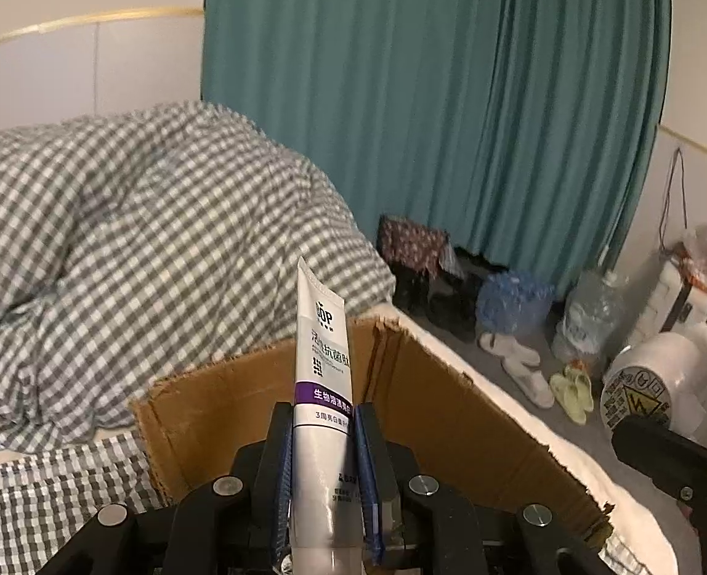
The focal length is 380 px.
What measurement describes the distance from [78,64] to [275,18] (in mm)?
669

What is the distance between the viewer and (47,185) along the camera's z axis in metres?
0.271

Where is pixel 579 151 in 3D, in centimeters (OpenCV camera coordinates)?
(116.5, -71.3, 161.1)

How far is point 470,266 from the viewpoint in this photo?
7.229 feet

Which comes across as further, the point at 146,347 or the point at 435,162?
the point at 435,162

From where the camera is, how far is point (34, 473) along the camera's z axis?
0.269m

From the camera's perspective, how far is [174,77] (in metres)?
0.936

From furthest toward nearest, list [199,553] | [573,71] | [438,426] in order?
[573,71] > [438,426] > [199,553]

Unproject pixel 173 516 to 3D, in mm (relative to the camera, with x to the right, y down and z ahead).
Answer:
(-40, 51, 66)

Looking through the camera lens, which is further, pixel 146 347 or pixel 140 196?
pixel 140 196

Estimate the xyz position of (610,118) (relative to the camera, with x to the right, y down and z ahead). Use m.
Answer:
(1.267, -0.845, 1.411)

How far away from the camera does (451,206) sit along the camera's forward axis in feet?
6.944

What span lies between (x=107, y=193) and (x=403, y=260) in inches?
62.49

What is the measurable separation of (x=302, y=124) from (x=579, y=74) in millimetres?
1456

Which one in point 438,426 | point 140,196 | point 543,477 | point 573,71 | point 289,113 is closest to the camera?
point 543,477

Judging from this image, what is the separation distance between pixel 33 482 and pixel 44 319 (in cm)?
19.1

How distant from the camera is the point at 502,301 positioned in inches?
62.37

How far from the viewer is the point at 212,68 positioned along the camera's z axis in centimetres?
103.6

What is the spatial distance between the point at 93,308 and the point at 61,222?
97 millimetres

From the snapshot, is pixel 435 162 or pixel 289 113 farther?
pixel 435 162

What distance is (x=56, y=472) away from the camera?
283mm

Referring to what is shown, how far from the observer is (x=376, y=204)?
1.851m

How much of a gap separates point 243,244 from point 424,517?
0.383 meters
